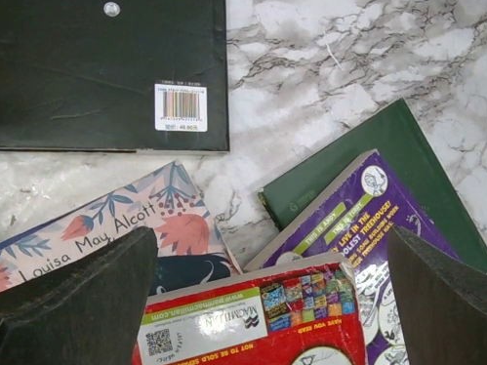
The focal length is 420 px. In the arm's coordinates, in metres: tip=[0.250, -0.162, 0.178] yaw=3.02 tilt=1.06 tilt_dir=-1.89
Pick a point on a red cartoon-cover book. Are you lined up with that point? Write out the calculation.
Red cartoon-cover book: at (251, 347)
Spot straight below the gripper: (217, 240)
Offset right in the image ≈ 0.017 m
Offset up in the image ≈ -0.058 m
Image right, in the arm's axes = (cos(yaw), sin(yaw)) = (cos(3.02), sin(3.02)) = (-0.993, 0.121)
Image up, in the arm's axes = (-sin(yaw), cos(yaw)) = (-0.121, -0.993)
Move = offset right · image right + offset up · image up = 0.017 · (-0.993, 0.121) + (-0.058) · (-0.121, -0.993) = (-0.010, 0.060) m
New position = tip + move = (0.250, -0.162) + (-0.010, 0.060) = (0.240, -0.102) m
Distance to move = √((-0.010)² + 0.060²) = 0.061 m
Lined up (within 0.02 m)? 0.061 ≥ 0.02, so no
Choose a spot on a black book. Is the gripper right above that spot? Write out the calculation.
Black book: at (104, 46)
Spot straight below the gripper: (217, 240)
Offset right in the image ≈ -0.071 m
Offset up in the image ≈ 0.125 m
Image right, in the arm's axes = (cos(yaw), sin(yaw)) = (cos(3.02), sin(3.02)) = (-0.993, 0.121)
Image up, in the arm's axes = (-sin(yaw), cos(yaw)) = (-0.121, -0.993)
Move = offset right · image right + offset up · image up = -0.071 · (-0.993, 0.121) + 0.125 · (-0.121, -0.993) = (0.055, -0.133) m
New position = tip + move = (0.250, -0.162) + (0.055, -0.133) = (0.305, -0.295) m
Distance to move = √(0.055² + (-0.133)²) = 0.144 m
Lined up (within 0.02 m)? 0.144 ≥ 0.02, so no
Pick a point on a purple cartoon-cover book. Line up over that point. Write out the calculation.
Purple cartoon-cover book: at (371, 206)
Spot straight below the gripper: (217, 240)
Offset right in the image ≈ 0.117 m
Offset up in the image ≈ 0.025 m
Image right, in the arm's axes = (cos(yaw), sin(yaw)) = (cos(3.02), sin(3.02)) = (-0.993, 0.121)
Image up, in the arm's axes = (-sin(yaw), cos(yaw)) = (-0.121, -0.993)
Move = offset right · image right + offset up · image up = 0.117 · (-0.993, 0.121) + 0.025 · (-0.121, -0.993) = (-0.119, -0.011) m
New position = tip + move = (0.250, -0.162) + (-0.119, -0.011) = (0.131, -0.173) m
Distance to move = √((-0.119)² + (-0.011)²) = 0.120 m
Lined up before moving (within 0.02 m)? 0.120 ≥ 0.02, so no
